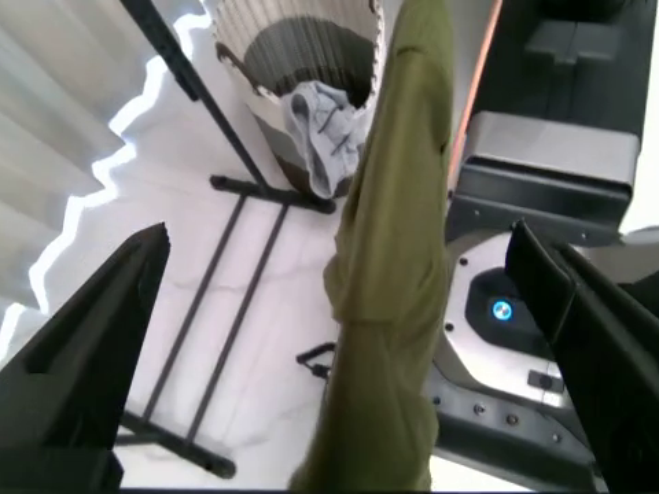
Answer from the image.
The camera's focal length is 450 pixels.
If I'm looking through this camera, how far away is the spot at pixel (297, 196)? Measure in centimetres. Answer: around 128.1 cm
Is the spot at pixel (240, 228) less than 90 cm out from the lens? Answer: no
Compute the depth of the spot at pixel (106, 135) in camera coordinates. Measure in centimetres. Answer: around 145.0 cm
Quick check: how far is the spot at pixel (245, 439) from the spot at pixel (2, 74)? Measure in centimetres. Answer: around 112.6 cm
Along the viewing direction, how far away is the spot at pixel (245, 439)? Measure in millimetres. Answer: around 1066 mm
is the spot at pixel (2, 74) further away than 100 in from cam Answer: no
